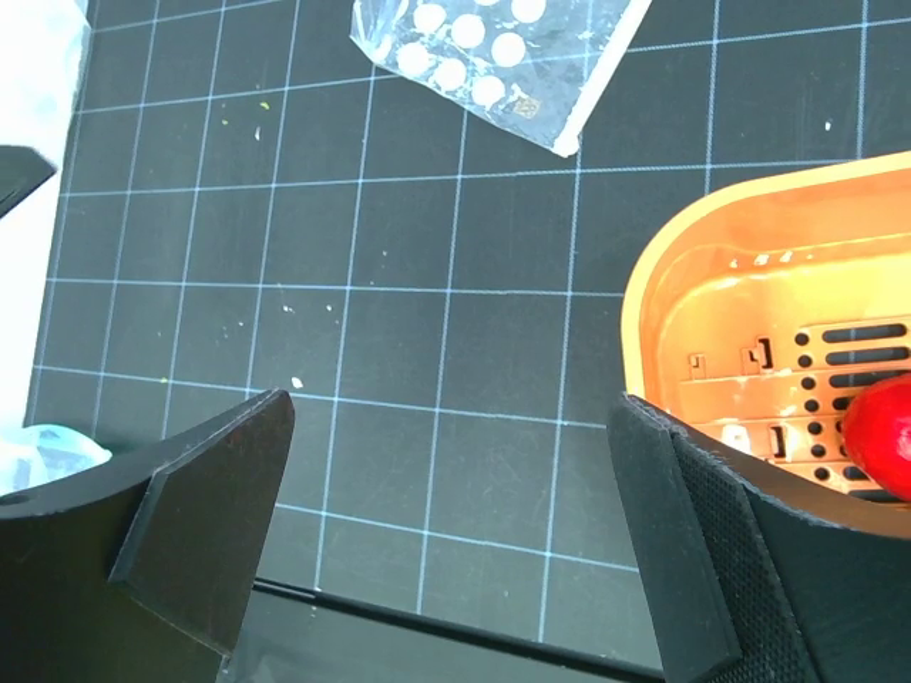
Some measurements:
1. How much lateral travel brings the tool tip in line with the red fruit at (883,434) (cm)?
25.1 centimetres right
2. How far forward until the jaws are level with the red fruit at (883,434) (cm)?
~8.4 centimetres
